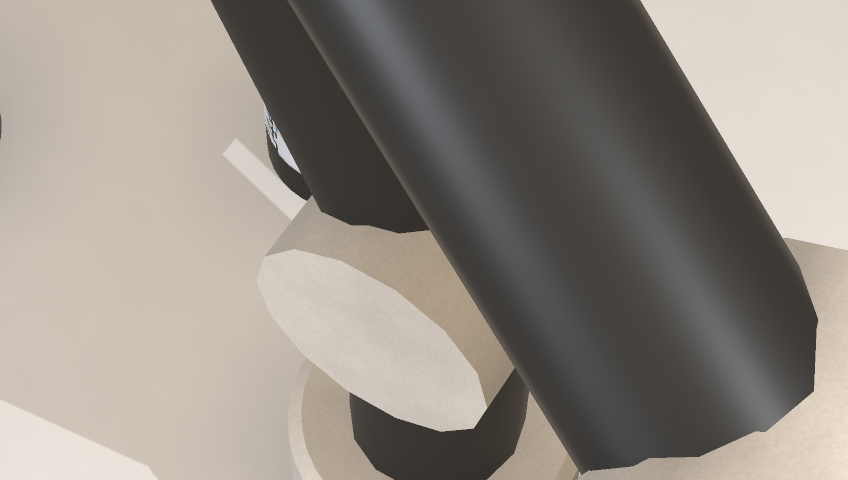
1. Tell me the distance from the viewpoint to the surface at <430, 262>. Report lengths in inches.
19.4 inches
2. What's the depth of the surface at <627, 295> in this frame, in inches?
13.5 inches
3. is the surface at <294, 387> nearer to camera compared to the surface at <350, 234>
No
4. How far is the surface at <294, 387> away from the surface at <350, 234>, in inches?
5.3 inches
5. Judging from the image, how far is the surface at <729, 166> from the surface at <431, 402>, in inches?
7.2 inches
